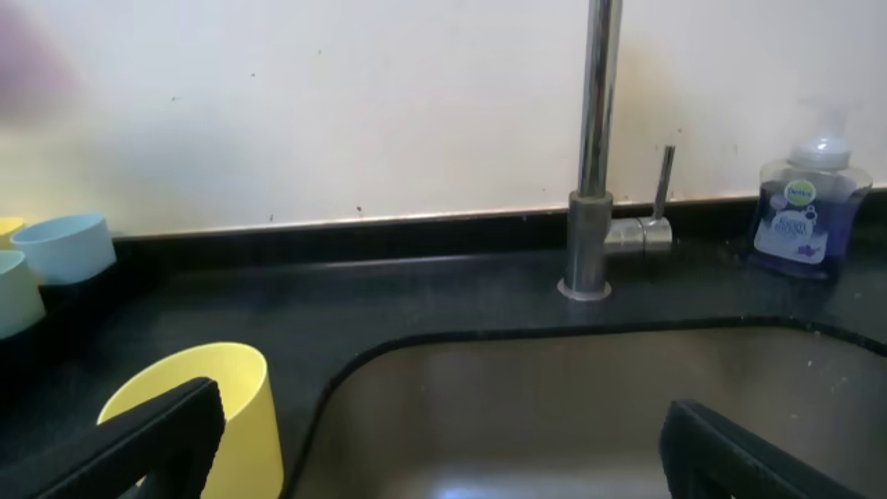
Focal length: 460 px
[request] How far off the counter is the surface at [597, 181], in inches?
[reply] around 4.1 inches
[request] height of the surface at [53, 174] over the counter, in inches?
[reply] around 4.7 inches
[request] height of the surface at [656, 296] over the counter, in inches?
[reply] around 0.0 inches
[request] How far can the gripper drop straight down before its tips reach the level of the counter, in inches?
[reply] around 6.4 inches
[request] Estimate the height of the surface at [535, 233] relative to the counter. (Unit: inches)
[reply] around 0.9 inches
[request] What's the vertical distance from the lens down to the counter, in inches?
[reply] around 9.4 inches
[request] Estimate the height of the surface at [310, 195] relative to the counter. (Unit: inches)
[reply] around 3.0 inches
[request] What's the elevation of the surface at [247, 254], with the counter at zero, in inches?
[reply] around 0.7 inches
